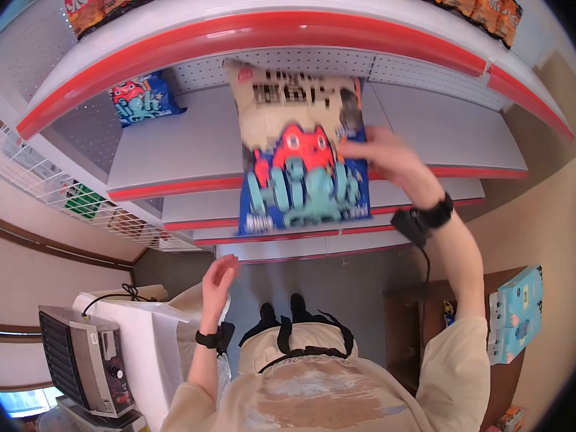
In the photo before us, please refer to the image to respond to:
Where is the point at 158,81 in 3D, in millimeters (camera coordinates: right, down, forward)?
(-282, -294, 359)

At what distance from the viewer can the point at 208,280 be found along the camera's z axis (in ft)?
1.41

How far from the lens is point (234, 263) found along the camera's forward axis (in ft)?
1.57

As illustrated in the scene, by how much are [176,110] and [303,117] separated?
1.223 feet

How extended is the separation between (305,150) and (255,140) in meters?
0.06

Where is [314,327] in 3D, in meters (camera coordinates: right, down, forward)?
(0.075, 0.302, 0.547)

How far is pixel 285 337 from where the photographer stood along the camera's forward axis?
0.48 metres

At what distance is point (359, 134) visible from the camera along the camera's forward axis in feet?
0.94

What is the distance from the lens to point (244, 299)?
54.52 inches

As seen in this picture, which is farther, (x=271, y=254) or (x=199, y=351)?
(x=271, y=254)

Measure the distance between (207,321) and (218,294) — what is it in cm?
6.6

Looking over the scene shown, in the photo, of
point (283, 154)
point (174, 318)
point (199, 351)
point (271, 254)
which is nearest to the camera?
point (283, 154)

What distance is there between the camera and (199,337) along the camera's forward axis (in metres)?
0.39

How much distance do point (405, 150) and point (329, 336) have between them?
0.47 metres

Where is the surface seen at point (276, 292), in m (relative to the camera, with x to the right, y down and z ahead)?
(-0.074, 0.510, 1.428)

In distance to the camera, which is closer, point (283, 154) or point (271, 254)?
point (283, 154)

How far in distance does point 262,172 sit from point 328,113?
10.7cm

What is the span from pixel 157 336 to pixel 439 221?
755 mm

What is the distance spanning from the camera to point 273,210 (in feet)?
0.87

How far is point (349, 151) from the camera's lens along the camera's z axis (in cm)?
27.6

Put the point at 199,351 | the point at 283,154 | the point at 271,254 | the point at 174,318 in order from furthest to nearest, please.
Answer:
the point at 271,254, the point at 174,318, the point at 199,351, the point at 283,154

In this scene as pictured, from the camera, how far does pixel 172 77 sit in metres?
0.44
